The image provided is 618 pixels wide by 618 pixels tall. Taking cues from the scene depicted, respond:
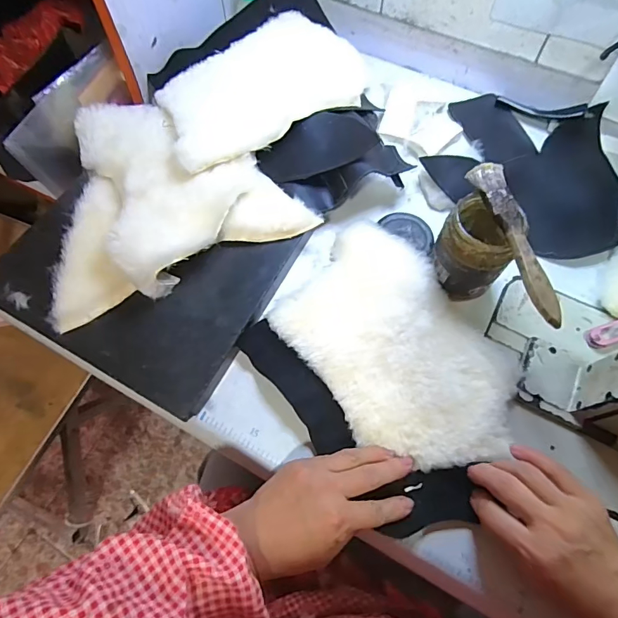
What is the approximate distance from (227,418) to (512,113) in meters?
0.49

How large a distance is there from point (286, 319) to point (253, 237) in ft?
0.30

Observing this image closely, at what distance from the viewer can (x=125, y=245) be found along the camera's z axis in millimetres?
379

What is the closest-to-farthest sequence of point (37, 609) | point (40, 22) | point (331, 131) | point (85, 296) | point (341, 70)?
1. point (37, 609)
2. point (85, 296)
3. point (331, 131)
4. point (341, 70)
5. point (40, 22)

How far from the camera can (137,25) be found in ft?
1.48

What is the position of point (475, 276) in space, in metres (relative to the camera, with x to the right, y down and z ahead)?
(0.148, -0.029, 0.386)

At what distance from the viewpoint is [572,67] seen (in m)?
0.50

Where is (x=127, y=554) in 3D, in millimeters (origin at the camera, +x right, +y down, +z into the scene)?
(-115, 155, 277)

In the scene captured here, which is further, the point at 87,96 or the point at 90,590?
the point at 87,96

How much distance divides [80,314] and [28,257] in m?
0.10

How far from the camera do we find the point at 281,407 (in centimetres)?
39.1

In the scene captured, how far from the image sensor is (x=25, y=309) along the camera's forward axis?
0.40 metres

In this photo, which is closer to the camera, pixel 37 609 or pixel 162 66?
pixel 37 609

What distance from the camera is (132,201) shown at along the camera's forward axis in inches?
16.20

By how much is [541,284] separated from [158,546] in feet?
1.05

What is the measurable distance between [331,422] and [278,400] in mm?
52

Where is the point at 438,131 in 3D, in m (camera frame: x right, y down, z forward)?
(0.153, -0.211, 0.513)

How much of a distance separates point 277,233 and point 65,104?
0.28 meters

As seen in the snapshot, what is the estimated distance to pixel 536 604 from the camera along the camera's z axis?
33.0cm

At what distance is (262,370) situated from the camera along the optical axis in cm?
39.9

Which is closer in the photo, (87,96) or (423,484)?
(423,484)

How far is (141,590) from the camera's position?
26.6 centimetres

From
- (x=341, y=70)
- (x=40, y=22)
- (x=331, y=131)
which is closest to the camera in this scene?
(x=331, y=131)
